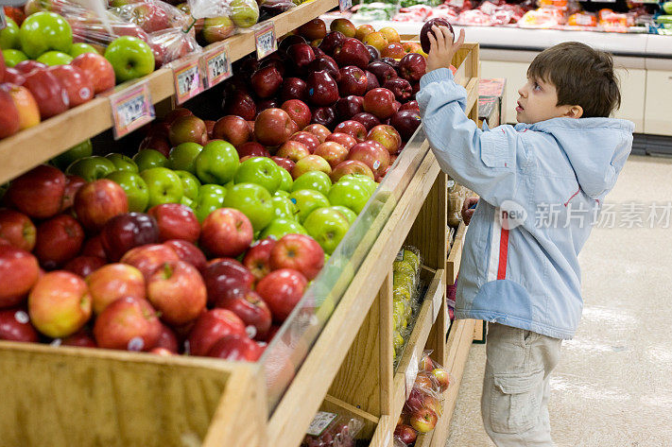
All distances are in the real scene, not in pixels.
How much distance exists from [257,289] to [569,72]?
1202 mm

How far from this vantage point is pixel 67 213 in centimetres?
143

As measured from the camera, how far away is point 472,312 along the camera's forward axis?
7.33 ft

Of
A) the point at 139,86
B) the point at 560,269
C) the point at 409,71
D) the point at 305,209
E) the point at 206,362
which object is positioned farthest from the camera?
the point at 409,71

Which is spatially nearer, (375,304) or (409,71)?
(375,304)

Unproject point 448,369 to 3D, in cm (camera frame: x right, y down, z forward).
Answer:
(41, 54, 288)

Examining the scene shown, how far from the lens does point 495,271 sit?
2.20 m

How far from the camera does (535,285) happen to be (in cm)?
216

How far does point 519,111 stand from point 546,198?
33cm

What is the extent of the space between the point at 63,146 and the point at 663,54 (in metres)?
5.05

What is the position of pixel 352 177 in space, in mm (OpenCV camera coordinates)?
(40, -115, 1939)

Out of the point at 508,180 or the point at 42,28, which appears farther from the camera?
the point at 508,180

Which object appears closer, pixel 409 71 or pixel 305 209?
pixel 305 209

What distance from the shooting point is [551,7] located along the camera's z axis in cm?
594

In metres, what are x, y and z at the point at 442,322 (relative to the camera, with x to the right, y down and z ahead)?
(0.38, 0.35, 2.78)

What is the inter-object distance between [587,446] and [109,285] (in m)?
2.11

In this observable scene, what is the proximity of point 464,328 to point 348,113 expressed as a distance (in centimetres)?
116

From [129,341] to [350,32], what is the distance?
2.14m

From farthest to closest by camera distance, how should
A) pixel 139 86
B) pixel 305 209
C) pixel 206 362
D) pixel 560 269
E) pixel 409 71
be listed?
pixel 409 71 > pixel 560 269 > pixel 305 209 > pixel 139 86 > pixel 206 362

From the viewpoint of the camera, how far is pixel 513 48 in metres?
5.71

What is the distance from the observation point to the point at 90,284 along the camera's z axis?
1.20 metres

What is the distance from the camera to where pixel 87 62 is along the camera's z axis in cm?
132

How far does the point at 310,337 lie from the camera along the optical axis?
4.26 feet
